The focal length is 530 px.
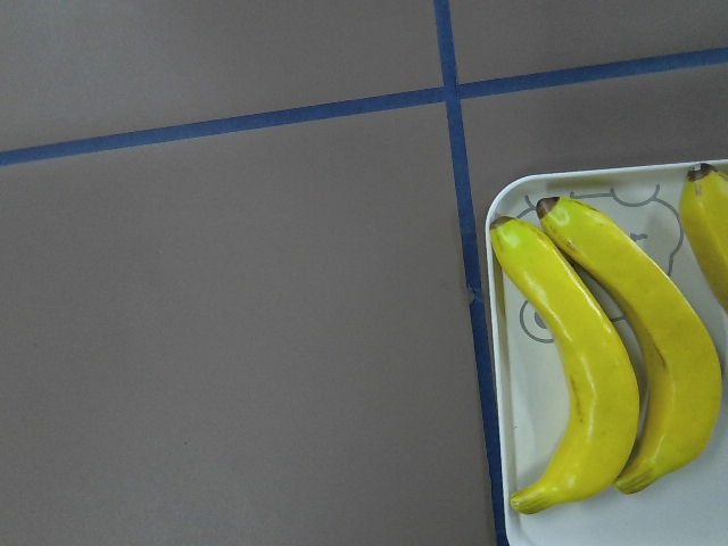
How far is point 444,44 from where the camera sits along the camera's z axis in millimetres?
349

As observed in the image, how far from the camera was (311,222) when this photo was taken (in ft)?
1.184

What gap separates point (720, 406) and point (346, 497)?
245 millimetres

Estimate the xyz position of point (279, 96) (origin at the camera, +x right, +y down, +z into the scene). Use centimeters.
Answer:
(-5.8, -12.2, 35.8)

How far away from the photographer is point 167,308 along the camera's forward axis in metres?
0.370

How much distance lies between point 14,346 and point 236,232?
183 mm

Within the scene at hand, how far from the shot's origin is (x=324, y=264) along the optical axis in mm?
362

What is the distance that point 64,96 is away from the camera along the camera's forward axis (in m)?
0.368

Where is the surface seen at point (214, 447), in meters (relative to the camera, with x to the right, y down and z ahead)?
(-0.106, 0.121, 0.372)

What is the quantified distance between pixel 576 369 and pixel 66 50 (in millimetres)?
402

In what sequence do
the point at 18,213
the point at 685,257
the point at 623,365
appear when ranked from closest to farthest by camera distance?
1. the point at 623,365
2. the point at 685,257
3. the point at 18,213

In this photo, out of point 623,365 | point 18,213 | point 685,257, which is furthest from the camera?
point 18,213

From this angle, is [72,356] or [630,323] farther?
[72,356]

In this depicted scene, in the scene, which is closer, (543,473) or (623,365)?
(623,365)

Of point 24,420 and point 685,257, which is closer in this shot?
point 685,257

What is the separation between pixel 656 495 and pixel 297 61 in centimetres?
37.9

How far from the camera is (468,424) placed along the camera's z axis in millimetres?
361

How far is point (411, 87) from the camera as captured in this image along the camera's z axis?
0.352 m

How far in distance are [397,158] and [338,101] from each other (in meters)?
0.055

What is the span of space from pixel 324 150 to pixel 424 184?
0.235 feet

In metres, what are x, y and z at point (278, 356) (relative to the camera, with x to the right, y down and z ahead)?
(-0.060, 0.056, 0.367)

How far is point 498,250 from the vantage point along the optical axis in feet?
1.087

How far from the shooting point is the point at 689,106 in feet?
1.121
